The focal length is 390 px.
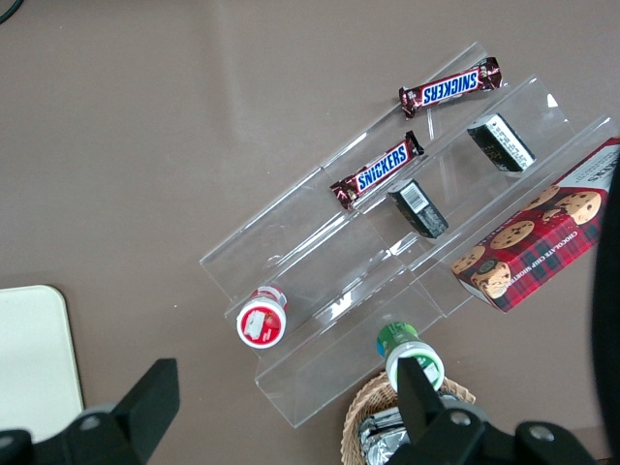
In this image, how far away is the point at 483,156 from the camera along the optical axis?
57.1cm

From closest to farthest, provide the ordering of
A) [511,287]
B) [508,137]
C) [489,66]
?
[511,287] → [508,137] → [489,66]

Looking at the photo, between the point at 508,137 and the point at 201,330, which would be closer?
the point at 508,137

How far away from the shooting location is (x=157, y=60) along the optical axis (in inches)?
21.83

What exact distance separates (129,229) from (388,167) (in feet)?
1.279

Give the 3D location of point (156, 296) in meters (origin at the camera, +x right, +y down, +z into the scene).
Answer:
(-0.243, 0.103, 0.588)

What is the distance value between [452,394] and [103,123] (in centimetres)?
66.1

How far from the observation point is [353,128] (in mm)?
571

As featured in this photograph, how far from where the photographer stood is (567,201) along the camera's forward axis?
37.7cm

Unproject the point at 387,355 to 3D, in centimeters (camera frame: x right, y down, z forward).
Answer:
(7.5, 13.3, 40.8)

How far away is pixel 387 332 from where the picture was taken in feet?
1.429

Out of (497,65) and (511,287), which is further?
(497,65)

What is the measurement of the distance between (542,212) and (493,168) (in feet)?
0.651

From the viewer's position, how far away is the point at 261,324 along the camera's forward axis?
43.0cm

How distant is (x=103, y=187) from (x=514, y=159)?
55.1 cm

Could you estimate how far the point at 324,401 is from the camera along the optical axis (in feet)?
1.664

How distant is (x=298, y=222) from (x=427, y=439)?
1.616 ft

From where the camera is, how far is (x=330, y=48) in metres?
0.558

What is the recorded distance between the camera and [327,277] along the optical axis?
1.938ft

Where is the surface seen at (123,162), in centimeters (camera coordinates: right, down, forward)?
(-28.3, -9.9, 56.8)

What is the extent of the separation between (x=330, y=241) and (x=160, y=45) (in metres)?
0.375

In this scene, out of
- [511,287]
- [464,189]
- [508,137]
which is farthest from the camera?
[464,189]

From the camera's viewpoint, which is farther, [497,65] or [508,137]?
[497,65]
